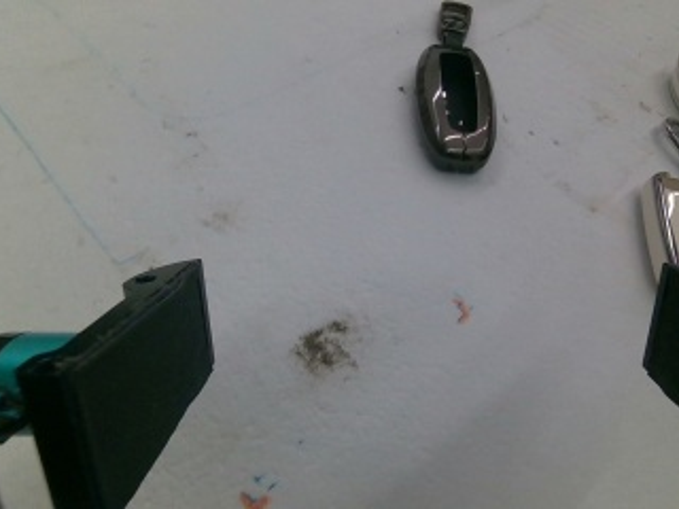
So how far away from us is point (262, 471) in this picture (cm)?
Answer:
~14.7 cm.
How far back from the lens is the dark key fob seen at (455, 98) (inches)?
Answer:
~8.9 in.
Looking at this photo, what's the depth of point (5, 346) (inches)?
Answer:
~3.0 in.
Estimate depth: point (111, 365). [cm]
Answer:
~6.6 cm.
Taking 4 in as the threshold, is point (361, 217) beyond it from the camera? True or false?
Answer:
True.
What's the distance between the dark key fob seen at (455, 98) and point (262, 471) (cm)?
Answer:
~18.5 cm.
